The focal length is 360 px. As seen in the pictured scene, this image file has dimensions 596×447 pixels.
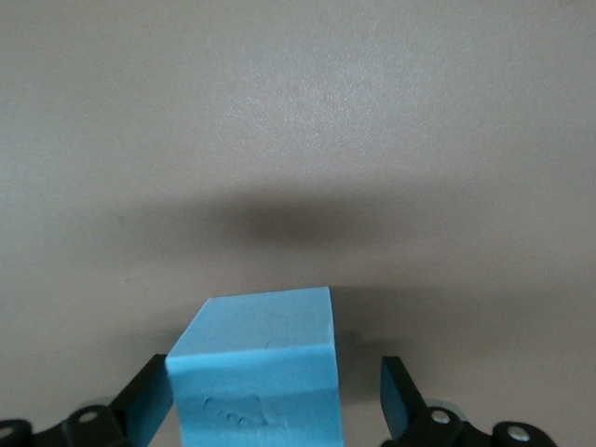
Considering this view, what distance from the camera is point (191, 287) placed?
18.0 centimetres

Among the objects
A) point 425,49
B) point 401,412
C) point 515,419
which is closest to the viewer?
point 401,412

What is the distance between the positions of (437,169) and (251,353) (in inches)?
4.49

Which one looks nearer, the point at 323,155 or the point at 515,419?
the point at 323,155

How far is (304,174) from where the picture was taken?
16.8cm

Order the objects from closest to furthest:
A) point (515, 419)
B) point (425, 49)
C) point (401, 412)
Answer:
point (401, 412)
point (425, 49)
point (515, 419)

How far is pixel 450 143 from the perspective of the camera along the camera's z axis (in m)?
0.164

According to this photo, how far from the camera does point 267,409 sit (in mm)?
126

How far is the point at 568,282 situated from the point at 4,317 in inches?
11.22

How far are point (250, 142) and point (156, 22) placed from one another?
0.213ft

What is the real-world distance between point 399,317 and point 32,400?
20.1 cm

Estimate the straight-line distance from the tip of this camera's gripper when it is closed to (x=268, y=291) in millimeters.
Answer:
35

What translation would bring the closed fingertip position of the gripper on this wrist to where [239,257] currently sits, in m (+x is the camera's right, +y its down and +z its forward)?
(-0.019, -0.048, 0.012)

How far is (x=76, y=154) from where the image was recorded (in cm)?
16.8

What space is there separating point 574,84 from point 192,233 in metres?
0.186

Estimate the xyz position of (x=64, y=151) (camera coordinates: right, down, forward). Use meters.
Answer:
(-0.111, -0.036, 0.168)

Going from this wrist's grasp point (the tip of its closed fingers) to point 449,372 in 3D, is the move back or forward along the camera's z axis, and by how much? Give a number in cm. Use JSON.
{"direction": "forward", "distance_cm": 2.1}

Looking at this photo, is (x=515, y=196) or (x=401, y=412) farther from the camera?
(x=515, y=196)

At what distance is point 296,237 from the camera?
17.4 centimetres

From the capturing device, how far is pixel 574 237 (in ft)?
0.559

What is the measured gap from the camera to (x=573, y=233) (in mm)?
170

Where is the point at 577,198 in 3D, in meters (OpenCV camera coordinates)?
(0.129, -0.013, 0.167)

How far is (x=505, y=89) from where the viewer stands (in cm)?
15.9

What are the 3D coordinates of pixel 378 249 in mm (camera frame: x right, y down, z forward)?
(37, 10, 174)

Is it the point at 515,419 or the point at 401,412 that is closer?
the point at 401,412

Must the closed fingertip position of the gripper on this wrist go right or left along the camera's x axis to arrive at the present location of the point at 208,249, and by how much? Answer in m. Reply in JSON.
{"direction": "left", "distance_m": 0.035}

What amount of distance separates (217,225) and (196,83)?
6.5 cm
